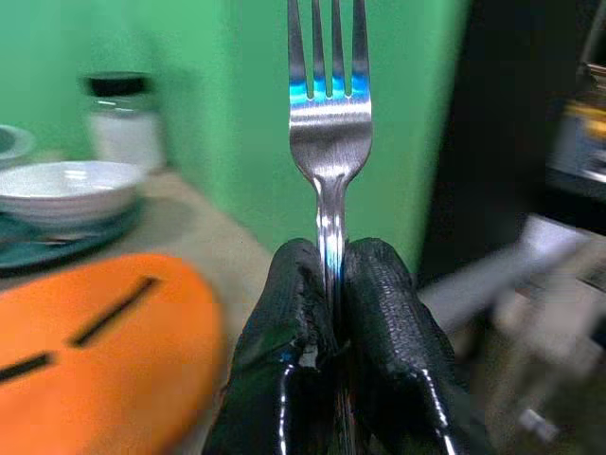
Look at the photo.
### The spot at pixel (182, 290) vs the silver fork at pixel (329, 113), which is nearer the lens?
The silver fork at pixel (329, 113).

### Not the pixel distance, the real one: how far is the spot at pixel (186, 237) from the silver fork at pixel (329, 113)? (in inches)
approx 13.1 in

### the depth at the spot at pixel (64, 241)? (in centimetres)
Approximately 36.4 cm.

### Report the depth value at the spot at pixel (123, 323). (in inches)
Its depth is about 11.2 in.

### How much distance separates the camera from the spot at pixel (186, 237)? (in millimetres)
That's 412 mm.

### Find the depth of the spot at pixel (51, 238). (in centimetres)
The depth is 36.8 cm.

